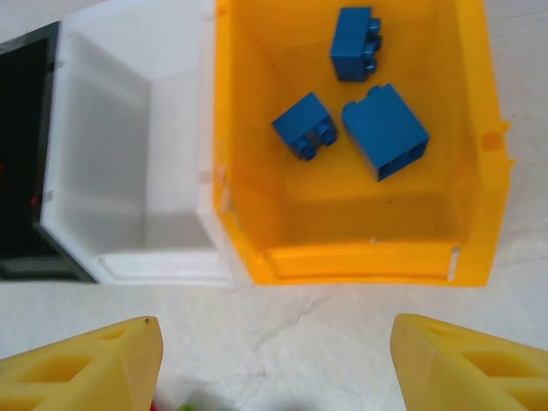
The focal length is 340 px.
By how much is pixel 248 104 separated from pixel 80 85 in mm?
125

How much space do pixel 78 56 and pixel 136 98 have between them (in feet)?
0.179

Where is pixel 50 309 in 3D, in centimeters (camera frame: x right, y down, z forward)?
(-19.8, 9.3, 30.1)

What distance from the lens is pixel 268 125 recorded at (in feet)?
0.694

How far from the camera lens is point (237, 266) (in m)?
0.189

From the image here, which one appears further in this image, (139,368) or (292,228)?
(292,228)

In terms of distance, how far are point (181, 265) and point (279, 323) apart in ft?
0.245

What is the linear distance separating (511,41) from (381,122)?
97 millimetres

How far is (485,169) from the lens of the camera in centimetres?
12.4

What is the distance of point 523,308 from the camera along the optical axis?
175mm

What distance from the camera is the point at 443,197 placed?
0.193 meters

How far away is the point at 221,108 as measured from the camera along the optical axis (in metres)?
0.168

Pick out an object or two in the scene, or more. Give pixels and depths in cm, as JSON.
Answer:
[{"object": "orange bin", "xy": [360, 264], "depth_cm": 17.2}]

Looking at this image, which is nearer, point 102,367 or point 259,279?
point 102,367

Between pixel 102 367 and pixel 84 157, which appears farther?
pixel 84 157

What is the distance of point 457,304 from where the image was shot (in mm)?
186

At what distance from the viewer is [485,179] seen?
0.125m

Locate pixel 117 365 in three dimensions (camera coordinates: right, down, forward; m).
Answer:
(-0.032, 0.033, 0.069)
